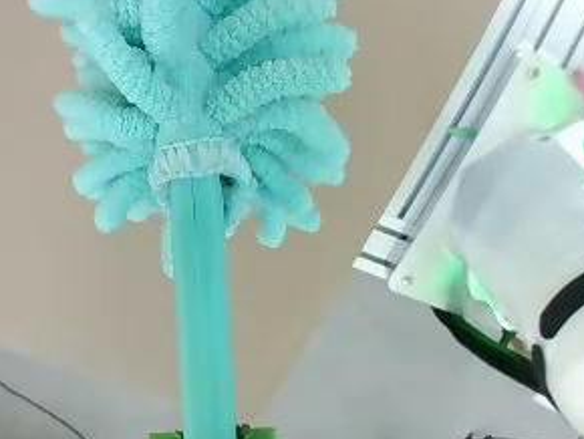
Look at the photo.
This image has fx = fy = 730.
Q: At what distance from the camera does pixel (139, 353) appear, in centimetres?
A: Close to 50.0 cm.
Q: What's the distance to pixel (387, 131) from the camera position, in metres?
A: Roughly 0.434 m from the viewpoint.
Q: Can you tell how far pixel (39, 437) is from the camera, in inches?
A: About 67.1 in from the camera.
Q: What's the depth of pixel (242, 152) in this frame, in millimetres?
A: Around 139 mm.
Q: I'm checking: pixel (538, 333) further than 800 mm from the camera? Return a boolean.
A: False
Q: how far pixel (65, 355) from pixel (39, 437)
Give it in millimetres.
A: It comes to 1373 mm.
